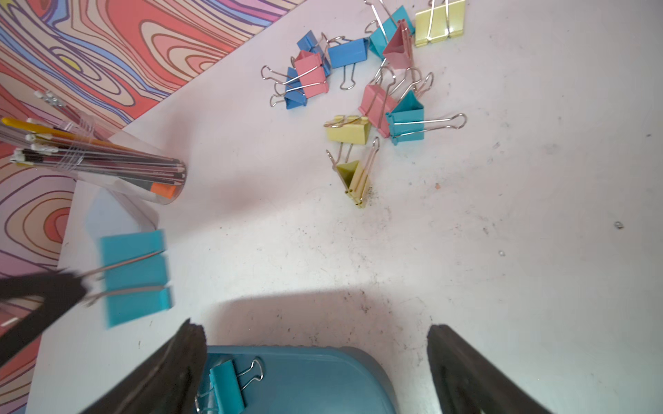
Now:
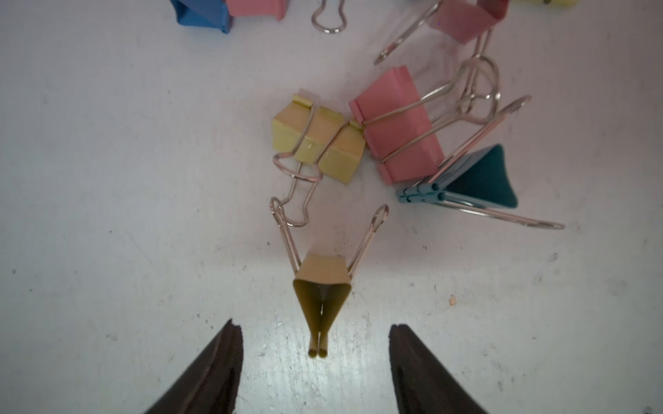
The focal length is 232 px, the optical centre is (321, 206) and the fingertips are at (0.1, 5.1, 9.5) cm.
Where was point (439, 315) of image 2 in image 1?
[431, 196]
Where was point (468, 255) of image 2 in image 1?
[440, 159]
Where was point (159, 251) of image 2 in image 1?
[280, 202]
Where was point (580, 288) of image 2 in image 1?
[522, 157]
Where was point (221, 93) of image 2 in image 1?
[305, 128]
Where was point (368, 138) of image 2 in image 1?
[370, 120]
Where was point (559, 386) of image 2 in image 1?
[531, 221]
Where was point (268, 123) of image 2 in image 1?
[325, 132]
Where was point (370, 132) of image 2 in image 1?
[370, 117]
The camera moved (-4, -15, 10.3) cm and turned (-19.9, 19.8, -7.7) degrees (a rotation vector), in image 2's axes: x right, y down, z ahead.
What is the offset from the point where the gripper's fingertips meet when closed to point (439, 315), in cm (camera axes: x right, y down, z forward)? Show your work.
Match in image 1: (431, 196)
Lens distortion: small
With the camera's turn undone = (431, 196) rotated by (19.9, -19.8, 7.7) degrees = (353, 125)
Parallax in y = 125 - 315 = -190 px
Pixels from centre = 125 - 206 = -81 px
Depth = (focal length * move down - pixels from centre * move ahead) / parallax = (232 * (-15) - (-81) * 10.3) / (-190) = (-3480 - (-834.3)) / (-190) = -2645.7 / (-190) = 13.9 cm
Right of the camera: about 7.1 cm
Down from the camera: about 6.1 cm
Offset = (right, down, depth) - fingertips = (7.1, 6.1, 13.9) - (0.1, 5.1, 9.5) = (7.0, 1.0, 4.4) cm
Would closing now pinch that exact spot? no
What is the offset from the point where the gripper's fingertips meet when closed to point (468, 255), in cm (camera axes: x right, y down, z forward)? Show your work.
Match in image 1: (440, 159)
Lens distortion: small
With the camera's turn undone = (440, 159) rotated by (19.9, -19.8, 7.7) degrees = (369, 88)
Parallax in y = 88 - 255 = -167 px
Pixels from centre = 88 - 206 = -118 px
Depth = (focal length * move down - pixels from centre * move ahead) / parallax = (232 * (-15) - (-118) * 10.3) / (-167) = (-3480 - (-1215.4)) / (-167) = -2264.6 / (-167) = 13.6 cm
Right of the camera: about 8.7 cm
Down from the camera: about 2.6 cm
Offset = (right, down, depth) - fingertips = (8.7, 2.6, 13.6) - (0.1, 5.1, 9.5) = (8.6, -2.5, 4.1) cm
Would closing now pinch that exact spot? no
